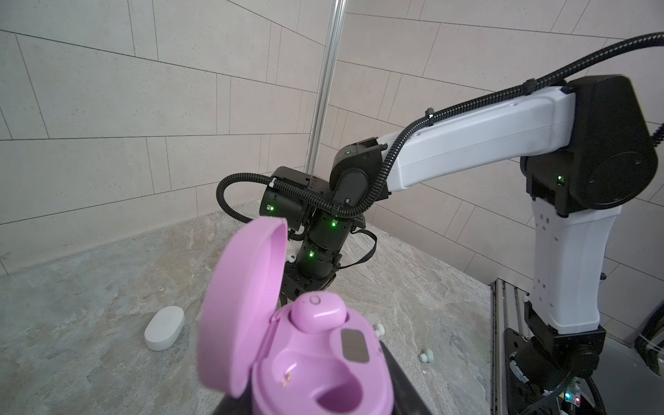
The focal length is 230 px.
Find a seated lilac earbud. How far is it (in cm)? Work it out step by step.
Pixel: (319, 307)
Edges: (290, 317), (345, 304)
Size in the image = √((345 − 290)² + (317 − 304)²) = 57 px
Real size ≈ 2.1 cm
Distance from the camera = focal length × real size ÷ size in the image = 230 × 2.1 ÷ 57 = 8.5 cm
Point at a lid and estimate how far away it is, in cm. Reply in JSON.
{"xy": [245, 284], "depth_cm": 6.6}
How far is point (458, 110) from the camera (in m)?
0.259
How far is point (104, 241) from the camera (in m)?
0.493
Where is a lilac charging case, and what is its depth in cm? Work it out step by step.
Pixel: (307, 350)
Edges: (201, 315), (361, 315)
Size in the image = 361 − 201 = 160 px
Real size ≈ 5.5 cm
Distance from the camera = focal length × real size ÷ size in the image = 230 × 5.5 ÷ 160 = 7.9 cm
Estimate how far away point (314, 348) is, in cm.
7.4
